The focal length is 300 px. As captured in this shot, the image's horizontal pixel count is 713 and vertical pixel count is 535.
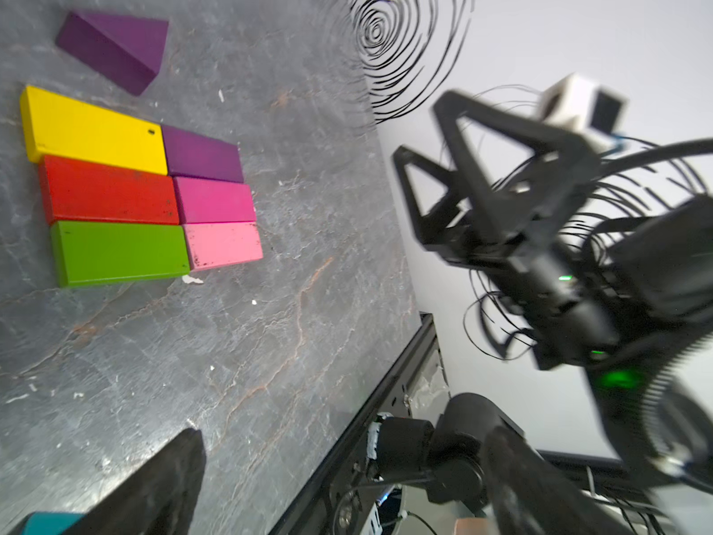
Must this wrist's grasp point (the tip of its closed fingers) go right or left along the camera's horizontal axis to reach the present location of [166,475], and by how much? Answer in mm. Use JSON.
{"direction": "left", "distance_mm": 43}

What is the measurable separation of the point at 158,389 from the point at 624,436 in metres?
0.300

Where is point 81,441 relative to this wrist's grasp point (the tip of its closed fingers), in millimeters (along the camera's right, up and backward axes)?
(-130, -28, -44)

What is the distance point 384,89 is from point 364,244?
0.328 m

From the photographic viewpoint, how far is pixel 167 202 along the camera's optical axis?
0.180 metres

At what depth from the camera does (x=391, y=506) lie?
14.31 inches

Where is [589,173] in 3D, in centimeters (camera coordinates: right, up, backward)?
(11.9, 4.5, -16.0)

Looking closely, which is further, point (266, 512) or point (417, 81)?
point (417, 81)

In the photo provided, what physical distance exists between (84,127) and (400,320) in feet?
1.402

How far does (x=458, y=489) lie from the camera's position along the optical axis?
271 mm

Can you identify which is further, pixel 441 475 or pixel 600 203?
pixel 600 203

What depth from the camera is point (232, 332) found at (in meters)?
0.220

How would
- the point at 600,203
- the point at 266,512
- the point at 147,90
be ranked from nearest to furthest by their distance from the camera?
the point at 147,90 < the point at 266,512 < the point at 600,203

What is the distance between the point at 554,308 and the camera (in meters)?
0.215

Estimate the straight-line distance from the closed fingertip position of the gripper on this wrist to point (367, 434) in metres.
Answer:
0.270

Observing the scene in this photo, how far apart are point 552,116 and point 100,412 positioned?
0.327 metres

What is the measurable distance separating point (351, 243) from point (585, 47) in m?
0.425

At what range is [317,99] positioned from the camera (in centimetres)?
37.8

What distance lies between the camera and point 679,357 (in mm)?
199

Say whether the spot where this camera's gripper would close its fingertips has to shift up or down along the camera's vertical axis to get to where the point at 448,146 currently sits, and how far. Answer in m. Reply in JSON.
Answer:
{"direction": "up", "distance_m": 0.114}

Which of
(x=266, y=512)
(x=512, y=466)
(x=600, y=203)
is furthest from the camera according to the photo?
(x=600, y=203)

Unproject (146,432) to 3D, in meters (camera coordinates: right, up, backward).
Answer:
(-0.119, -0.088, -0.162)

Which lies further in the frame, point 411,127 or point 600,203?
point 411,127

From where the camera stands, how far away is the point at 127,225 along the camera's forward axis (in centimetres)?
15.9

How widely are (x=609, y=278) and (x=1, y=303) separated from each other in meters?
0.342

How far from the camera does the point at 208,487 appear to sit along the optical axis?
0.613 ft

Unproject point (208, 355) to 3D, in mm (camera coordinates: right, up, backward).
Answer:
(-103, -57, -201)
